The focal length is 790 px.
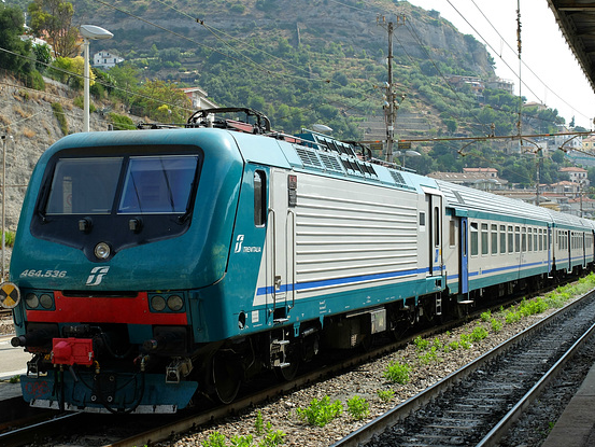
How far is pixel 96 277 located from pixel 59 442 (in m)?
1.74

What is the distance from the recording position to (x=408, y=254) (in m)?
14.8

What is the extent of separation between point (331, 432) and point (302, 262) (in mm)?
2411

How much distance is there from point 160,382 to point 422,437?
2933mm

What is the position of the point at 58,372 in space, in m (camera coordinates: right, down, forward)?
(-2.53, 1.57, 8.39)

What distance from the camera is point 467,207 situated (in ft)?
64.9

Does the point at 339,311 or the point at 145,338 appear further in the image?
the point at 339,311

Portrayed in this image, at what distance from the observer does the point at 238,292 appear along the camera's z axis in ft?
28.0

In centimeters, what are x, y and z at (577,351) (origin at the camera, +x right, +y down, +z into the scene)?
(552, 253, 1546)

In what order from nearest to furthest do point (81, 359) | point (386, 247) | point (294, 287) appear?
point (81, 359) → point (294, 287) → point (386, 247)

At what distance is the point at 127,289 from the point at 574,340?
474 inches

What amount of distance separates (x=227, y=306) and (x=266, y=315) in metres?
1.11

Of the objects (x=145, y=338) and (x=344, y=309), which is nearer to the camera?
(x=145, y=338)

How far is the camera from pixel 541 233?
3063 cm

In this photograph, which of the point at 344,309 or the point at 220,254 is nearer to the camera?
the point at 220,254

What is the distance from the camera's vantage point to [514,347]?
1590 cm

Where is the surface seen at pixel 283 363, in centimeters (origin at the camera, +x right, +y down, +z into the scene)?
(-18, 181, 1022)

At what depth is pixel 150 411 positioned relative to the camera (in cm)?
816

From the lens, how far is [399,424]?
9278mm

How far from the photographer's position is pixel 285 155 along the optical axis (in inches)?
392

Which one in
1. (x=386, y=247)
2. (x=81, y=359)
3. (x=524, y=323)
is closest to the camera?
(x=81, y=359)

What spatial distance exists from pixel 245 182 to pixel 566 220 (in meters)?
31.6

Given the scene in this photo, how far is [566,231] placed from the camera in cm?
3716
